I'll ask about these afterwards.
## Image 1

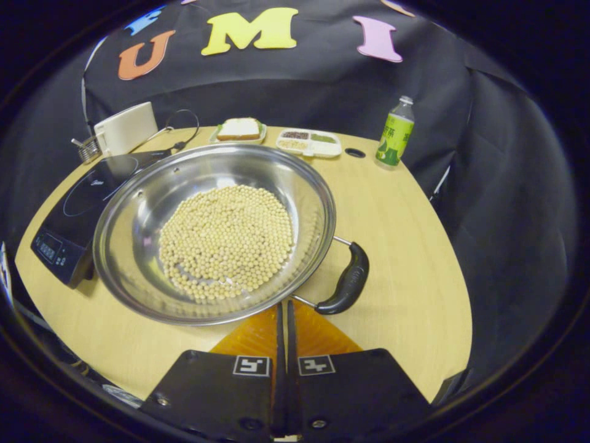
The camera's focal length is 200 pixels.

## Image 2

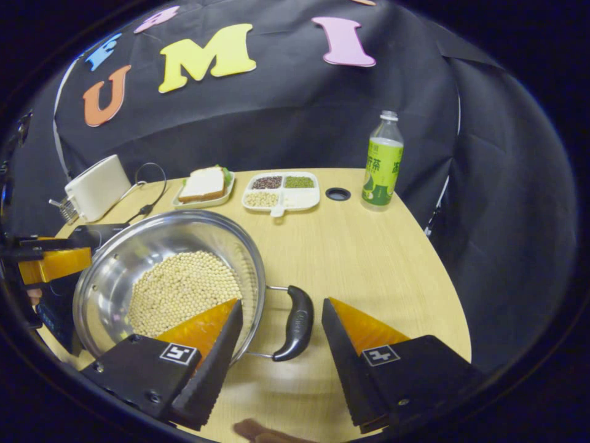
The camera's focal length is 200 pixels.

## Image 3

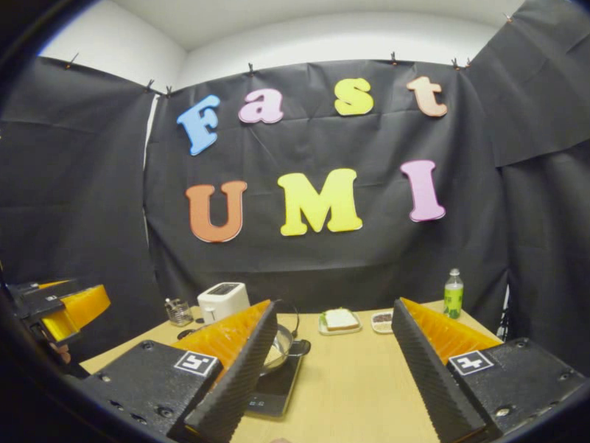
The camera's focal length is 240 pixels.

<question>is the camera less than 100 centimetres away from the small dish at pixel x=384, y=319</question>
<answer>yes</answer>
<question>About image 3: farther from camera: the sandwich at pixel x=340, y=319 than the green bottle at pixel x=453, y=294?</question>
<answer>yes</answer>
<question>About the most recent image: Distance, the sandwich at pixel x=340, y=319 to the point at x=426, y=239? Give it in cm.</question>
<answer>54.8</answer>
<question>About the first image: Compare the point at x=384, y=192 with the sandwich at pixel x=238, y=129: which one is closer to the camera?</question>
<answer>point at x=384, y=192</answer>
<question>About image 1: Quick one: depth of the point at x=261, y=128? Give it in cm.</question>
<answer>50.4</answer>
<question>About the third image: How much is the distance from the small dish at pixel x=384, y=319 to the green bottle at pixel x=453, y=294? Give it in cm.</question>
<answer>25.8</answer>
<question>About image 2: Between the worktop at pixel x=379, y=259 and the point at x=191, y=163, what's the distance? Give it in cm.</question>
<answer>67.0</answer>
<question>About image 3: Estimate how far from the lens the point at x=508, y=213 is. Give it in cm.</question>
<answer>76.2</answer>
